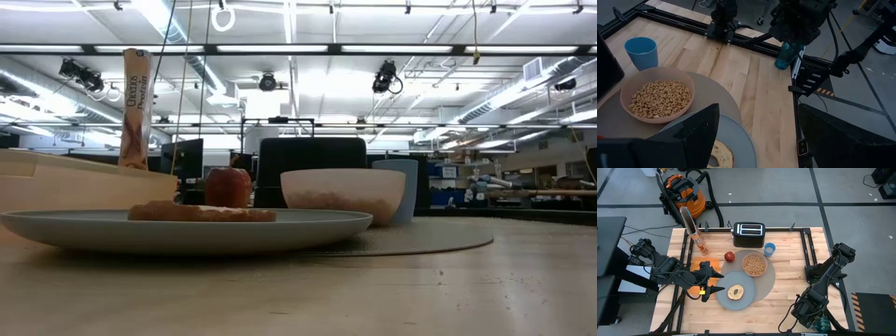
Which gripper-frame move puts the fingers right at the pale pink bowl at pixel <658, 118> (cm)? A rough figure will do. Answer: left: 23 cm, then down: 15 cm, then forward: 22 cm
